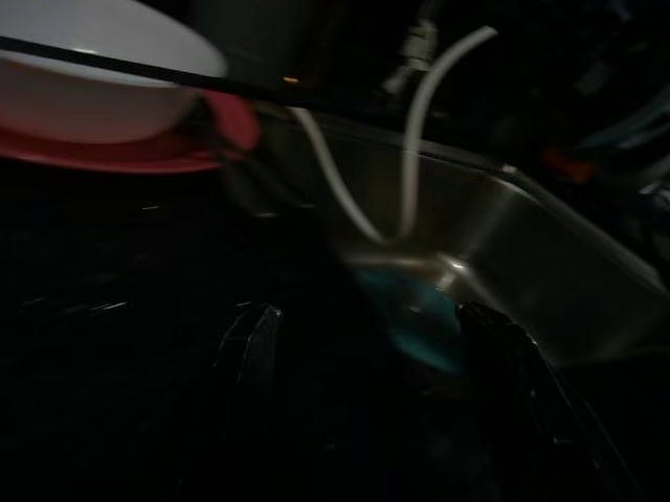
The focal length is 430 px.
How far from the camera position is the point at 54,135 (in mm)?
194

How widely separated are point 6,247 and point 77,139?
0.067m

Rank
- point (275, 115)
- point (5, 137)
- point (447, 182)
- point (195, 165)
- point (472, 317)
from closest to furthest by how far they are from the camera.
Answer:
point (472, 317)
point (5, 137)
point (195, 165)
point (275, 115)
point (447, 182)

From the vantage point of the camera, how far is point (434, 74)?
16.92 inches

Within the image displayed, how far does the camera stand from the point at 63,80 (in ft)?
0.546

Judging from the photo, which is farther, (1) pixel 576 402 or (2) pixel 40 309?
(2) pixel 40 309

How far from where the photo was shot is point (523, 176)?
58.1 cm

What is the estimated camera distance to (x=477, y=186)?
58.9 centimetres

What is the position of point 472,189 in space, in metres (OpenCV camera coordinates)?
(0.182, -0.086, 0.591)

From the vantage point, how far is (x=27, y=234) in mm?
166

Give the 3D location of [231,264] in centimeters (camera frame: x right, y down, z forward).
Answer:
(-5.1, 0.6, 20.2)

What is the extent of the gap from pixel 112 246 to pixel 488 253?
1.790 ft

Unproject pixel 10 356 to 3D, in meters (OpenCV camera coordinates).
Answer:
(-0.099, 0.031, 0.129)

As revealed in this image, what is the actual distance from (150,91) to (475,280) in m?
0.547

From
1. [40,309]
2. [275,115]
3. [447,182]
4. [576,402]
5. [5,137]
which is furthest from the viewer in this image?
[447,182]

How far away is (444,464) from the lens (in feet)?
0.509

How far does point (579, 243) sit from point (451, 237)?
0.549 feet

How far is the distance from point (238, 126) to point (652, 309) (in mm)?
514

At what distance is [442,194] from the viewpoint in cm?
58.4

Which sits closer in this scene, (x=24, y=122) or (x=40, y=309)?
(x=40, y=309)

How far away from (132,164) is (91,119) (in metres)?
0.027

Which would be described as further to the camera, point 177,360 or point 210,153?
point 210,153

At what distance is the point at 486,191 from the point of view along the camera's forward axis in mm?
593
